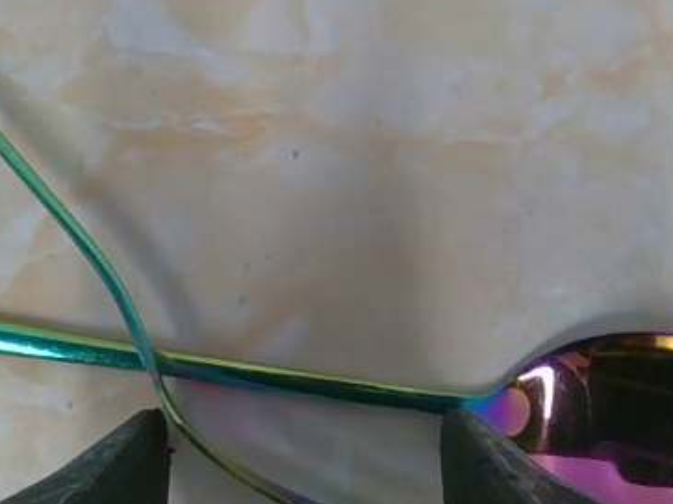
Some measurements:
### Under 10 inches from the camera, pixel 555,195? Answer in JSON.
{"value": true}

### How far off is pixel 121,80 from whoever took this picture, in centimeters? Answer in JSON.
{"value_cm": 14.6}

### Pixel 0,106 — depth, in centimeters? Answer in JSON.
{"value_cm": 14.6}

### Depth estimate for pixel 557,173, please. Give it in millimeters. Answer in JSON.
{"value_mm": 148}

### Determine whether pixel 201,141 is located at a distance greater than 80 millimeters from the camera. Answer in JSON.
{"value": true}

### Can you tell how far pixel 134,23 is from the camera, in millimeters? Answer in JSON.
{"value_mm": 146}

